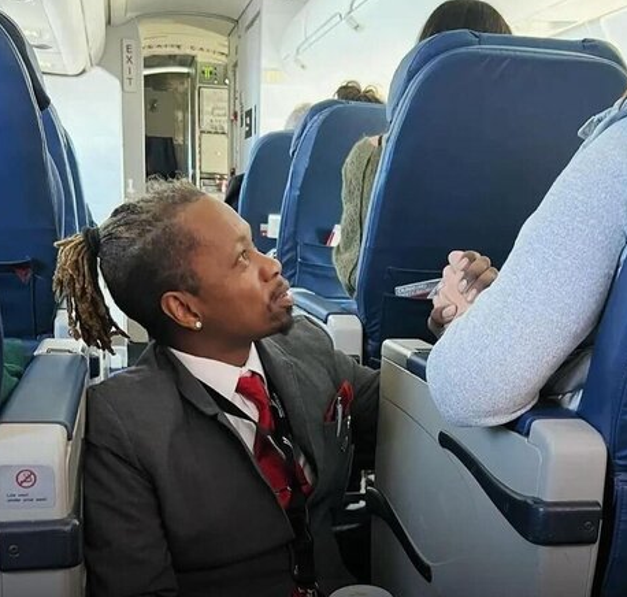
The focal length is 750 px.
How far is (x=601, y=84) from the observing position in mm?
1989

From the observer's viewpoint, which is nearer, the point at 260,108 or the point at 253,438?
the point at 253,438

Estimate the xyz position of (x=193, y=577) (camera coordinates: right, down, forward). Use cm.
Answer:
(-21, 50, 135)

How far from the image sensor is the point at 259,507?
4.51 ft

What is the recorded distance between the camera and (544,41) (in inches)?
77.8

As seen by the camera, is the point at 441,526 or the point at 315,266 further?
the point at 315,266

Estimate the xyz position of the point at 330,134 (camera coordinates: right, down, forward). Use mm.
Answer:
(76, -710, 3264)

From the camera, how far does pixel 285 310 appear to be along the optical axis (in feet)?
4.92

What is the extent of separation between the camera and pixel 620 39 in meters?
4.42

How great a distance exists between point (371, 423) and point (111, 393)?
71cm

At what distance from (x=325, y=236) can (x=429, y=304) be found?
1302mm

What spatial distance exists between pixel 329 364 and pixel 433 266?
60 cm

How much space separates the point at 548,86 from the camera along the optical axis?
1950mm

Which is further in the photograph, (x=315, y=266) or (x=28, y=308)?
(x=315, y=266)

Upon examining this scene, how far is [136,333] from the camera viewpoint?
638cm

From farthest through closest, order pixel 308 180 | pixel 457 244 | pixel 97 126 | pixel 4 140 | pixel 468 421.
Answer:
pixel 97 126 > pixel 308 180 > pixel 457 244 > pixel 4 140 > pixel 468 421

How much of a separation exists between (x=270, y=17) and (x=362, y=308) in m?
7.20

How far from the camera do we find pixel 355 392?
180cm

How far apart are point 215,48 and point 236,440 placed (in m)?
10.9

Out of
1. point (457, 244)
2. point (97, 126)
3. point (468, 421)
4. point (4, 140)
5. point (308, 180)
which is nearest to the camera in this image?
point (468, 421)

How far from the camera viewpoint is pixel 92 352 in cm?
221

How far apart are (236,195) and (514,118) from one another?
3.46m

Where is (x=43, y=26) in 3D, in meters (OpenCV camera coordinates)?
(-2.12, -2.13, 6.06)
